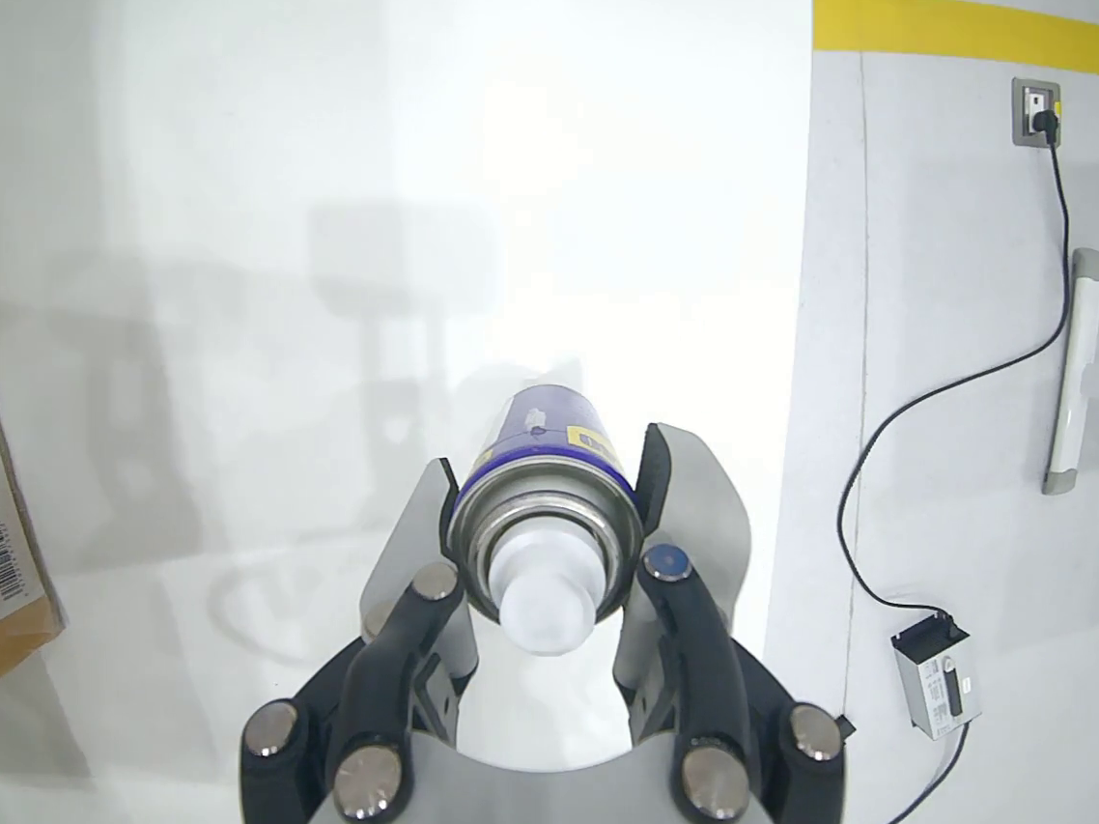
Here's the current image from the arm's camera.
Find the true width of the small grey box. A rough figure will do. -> 152 mm
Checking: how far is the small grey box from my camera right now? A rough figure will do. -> 905 mm
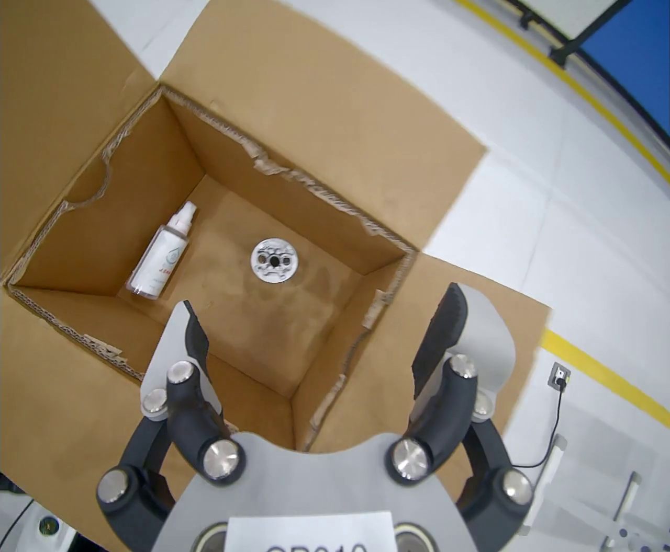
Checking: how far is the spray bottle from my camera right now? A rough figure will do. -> 320 mm
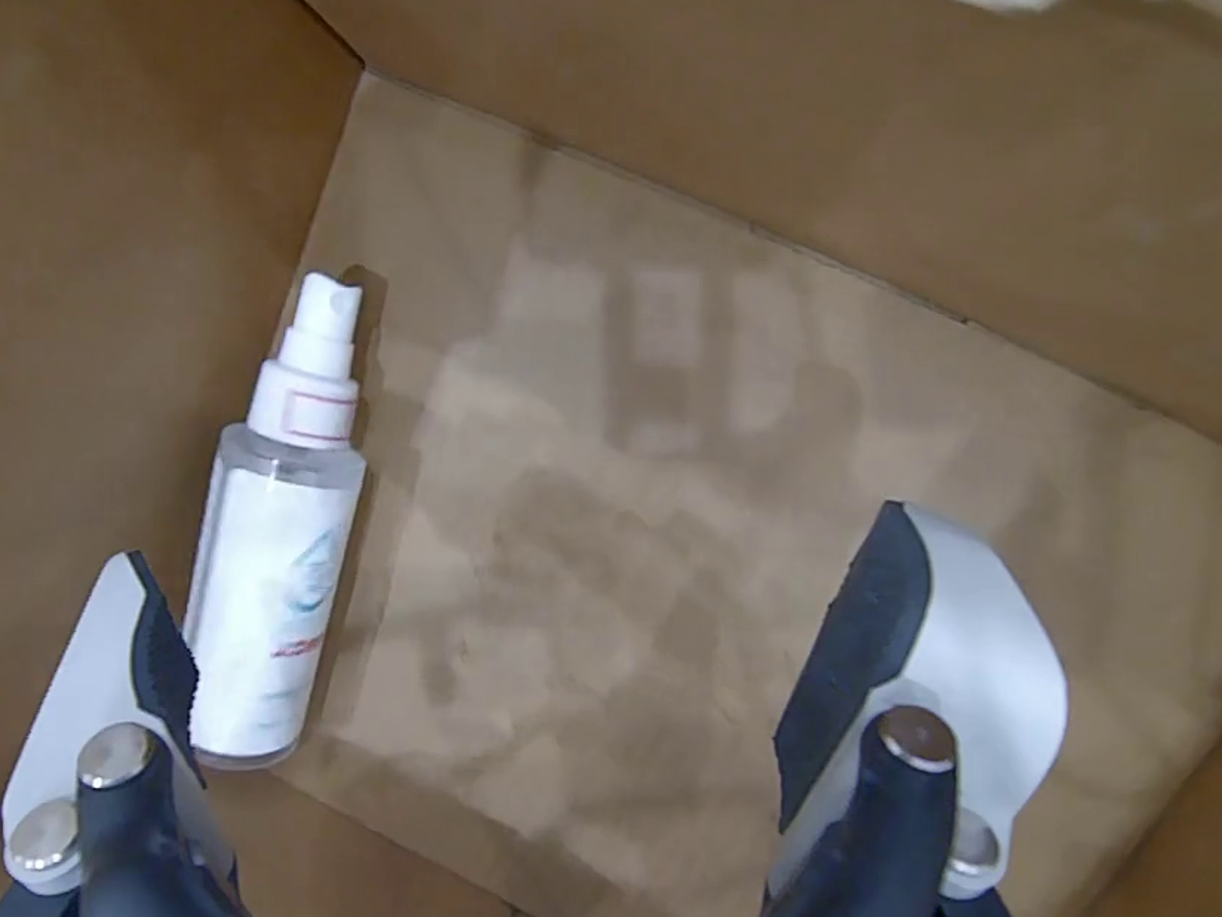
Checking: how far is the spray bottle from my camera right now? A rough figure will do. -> 204 mm
